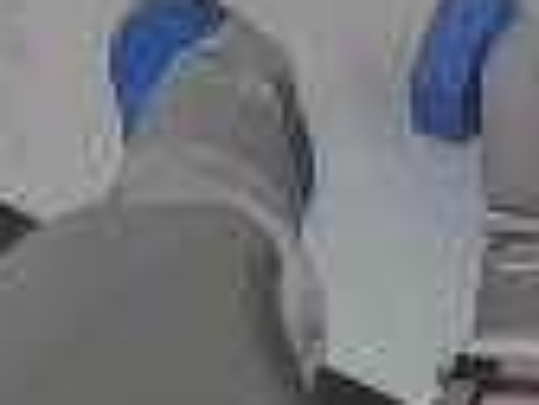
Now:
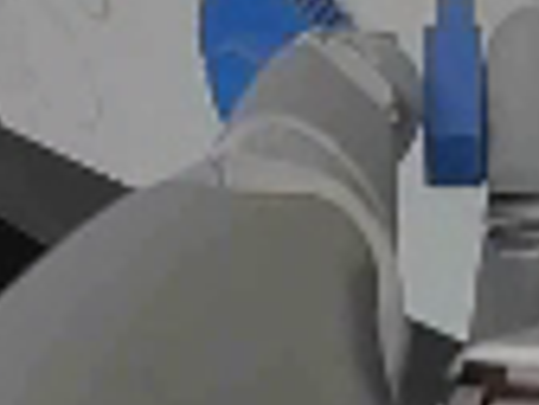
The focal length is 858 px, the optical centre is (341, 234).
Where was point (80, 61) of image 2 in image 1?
out of view
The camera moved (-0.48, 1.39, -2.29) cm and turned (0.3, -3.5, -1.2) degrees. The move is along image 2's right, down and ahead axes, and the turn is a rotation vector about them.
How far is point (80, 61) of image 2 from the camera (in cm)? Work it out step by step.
Same point in image 1: out of view, so can't triangulate
Depth ≈ 34.0 cm
